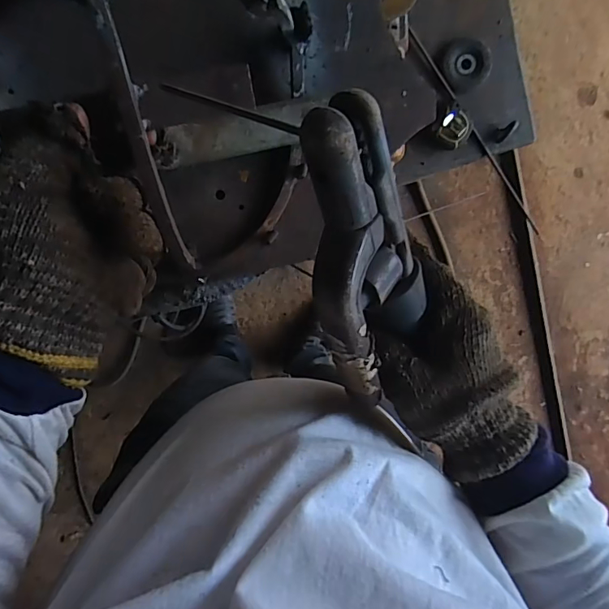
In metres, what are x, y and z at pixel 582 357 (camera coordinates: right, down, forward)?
(0.847, 0.162, 1.393)

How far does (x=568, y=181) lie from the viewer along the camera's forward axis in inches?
52.22

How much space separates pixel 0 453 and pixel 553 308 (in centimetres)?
141.1

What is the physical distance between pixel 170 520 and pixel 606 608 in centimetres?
26.1

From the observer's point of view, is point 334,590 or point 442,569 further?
point 442,569

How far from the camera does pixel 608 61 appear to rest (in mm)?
1339

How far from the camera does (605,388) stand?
4.670 feet

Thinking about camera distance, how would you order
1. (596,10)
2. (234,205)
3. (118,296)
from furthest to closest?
(596,10), (234,205), (118,296)

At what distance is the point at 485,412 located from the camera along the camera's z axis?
0.294 metres

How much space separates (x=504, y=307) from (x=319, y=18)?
113.5 cm

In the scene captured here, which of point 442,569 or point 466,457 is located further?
point 466,457

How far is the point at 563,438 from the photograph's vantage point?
1380 mm

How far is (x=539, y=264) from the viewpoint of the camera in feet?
4.249

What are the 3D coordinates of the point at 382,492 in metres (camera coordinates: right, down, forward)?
(0.042, 0.103, 0.251)

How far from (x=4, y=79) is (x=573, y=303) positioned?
1.450 metres

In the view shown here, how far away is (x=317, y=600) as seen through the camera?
20.5cm

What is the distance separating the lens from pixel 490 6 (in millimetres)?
697

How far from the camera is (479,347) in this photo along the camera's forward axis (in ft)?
0.937

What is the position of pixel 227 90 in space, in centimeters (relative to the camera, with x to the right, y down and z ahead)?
(-4.6, -12.9, 27.6)

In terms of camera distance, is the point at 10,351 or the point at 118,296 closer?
the point at 10,351

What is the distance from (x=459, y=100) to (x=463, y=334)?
21.88 inches

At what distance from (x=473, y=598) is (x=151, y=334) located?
3.502 feet

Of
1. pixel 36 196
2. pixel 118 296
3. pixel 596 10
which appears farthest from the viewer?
pixel 596 10
